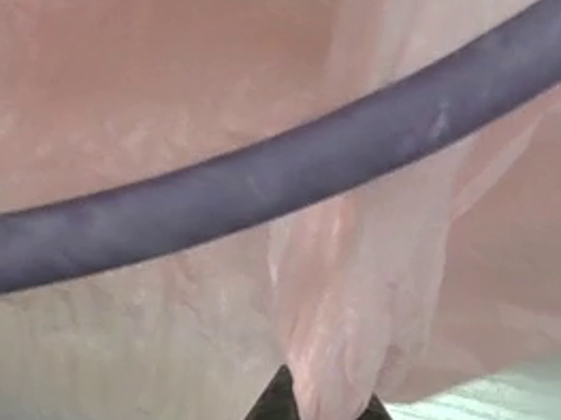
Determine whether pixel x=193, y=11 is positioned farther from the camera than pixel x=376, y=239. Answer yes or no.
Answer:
yes
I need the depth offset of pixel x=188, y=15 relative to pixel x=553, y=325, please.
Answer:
approximately 4.1 cm
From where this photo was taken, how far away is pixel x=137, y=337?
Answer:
approximately 27.2 cm
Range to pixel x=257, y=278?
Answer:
approximately 26.4 cm
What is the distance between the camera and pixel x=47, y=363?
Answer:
approximately 27.7 cm
